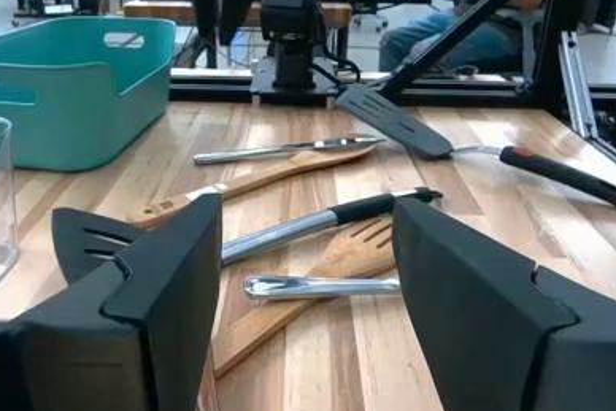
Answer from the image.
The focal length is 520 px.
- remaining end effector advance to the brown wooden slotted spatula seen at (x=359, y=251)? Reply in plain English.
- Looking down the gripper's axis, the fingertips are behind the brown wooden slotted spatula seen at (x=359, y=251) by 24.6 centimeters.
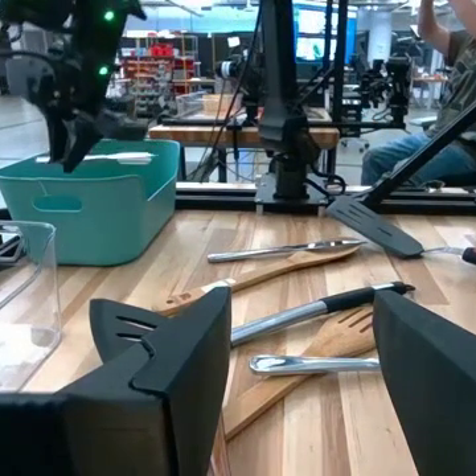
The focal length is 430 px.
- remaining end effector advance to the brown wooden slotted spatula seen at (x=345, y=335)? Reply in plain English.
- Looking down the gripper's axis, the fingertips are behind the brown wooden slotted spatula seen at (x=345, y=335) by 24.6 centimeters.
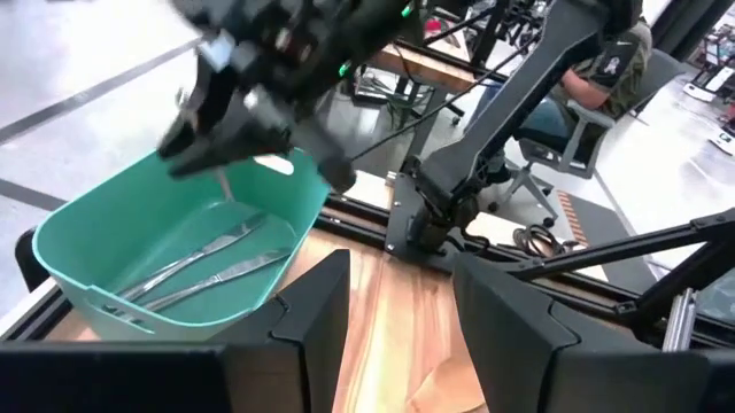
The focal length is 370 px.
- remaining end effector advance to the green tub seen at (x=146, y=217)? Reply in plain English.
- Looking down the gripper's axis, the fingertips are behind the green tub seen at (x=146, y=217) by 29.7 centimeters.
